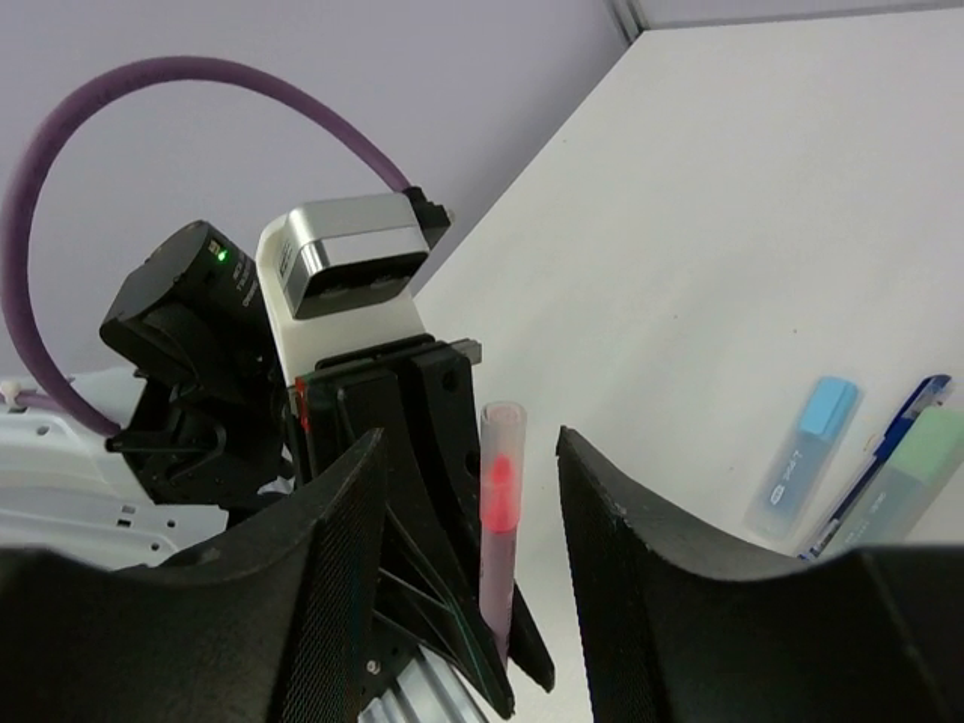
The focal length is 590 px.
Seen from the wrist camera, if the light blue cap at (832, 402) were carried over to a box held by the gripper, which way would the light blue cap at (832, 402) move, left or right?
A. right
B. left
Answer:
B
If you swept your gaze across the photo from one side edge to the other, which edge, left or right, should you start from to reach the light blue cap at (832, 402) as early as possible?
A. right
B. left
Answer:
A
